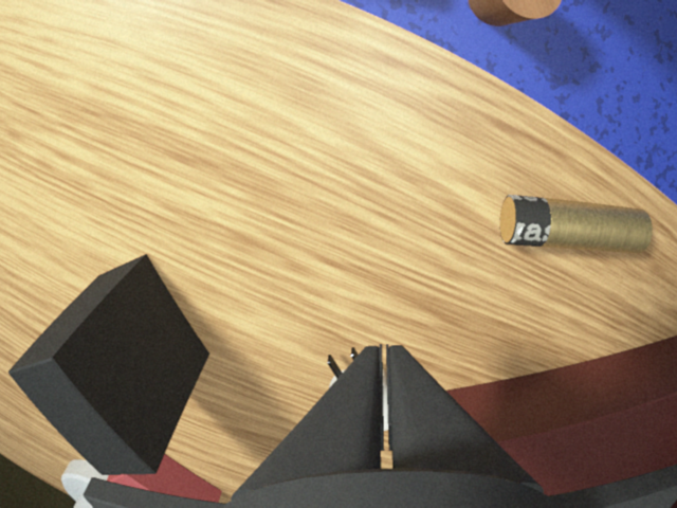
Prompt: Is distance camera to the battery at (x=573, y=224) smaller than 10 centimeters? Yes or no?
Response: no

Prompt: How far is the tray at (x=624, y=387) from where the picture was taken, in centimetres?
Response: 17.6

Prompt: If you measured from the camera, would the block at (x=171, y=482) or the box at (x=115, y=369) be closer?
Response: box

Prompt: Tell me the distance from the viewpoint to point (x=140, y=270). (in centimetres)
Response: 18.3

